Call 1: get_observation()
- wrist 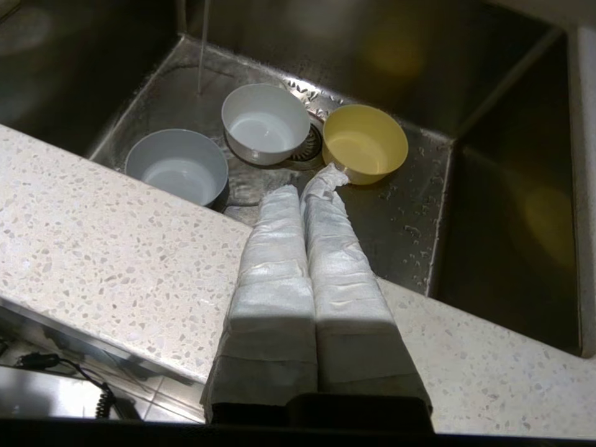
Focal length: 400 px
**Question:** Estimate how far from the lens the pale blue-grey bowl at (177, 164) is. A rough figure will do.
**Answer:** Approx. 52 cm

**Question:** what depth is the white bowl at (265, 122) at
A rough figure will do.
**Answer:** Approx. 58 cm

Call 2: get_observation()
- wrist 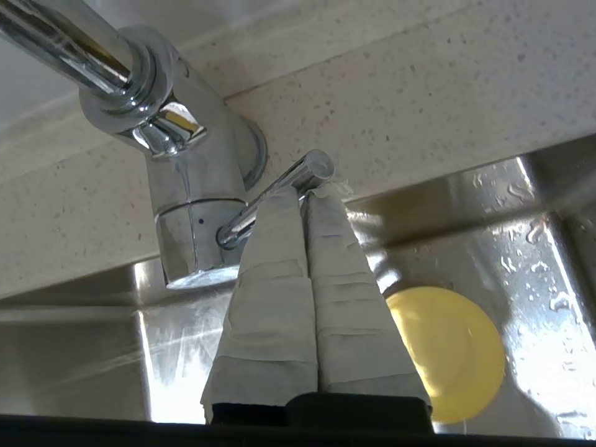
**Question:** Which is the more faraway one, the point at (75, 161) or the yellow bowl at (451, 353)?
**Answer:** The yellow bowl at (451, 353)

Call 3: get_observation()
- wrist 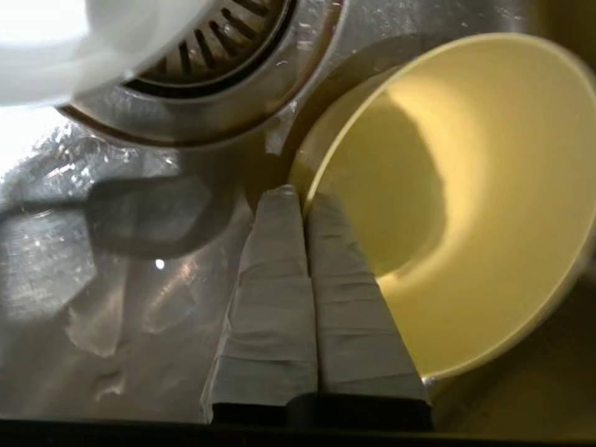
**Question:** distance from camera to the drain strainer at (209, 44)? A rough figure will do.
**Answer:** Approx. 13 cm

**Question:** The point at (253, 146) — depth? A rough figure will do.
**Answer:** Approx. 17 cm

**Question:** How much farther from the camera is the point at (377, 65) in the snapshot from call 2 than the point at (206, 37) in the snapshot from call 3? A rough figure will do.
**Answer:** 11 cm

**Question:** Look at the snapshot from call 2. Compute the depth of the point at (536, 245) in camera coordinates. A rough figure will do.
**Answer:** Approx. 40 cm

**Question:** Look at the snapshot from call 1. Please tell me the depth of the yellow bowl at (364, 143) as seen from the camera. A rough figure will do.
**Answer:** Approx. 59 cm

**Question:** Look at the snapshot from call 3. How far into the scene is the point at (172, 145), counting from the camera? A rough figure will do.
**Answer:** Approx. 15 cm

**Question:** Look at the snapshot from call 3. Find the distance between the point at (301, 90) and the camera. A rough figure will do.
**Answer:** Approx. 16 cm

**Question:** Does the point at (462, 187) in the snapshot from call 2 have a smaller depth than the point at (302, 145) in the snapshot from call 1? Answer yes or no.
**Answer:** Yes

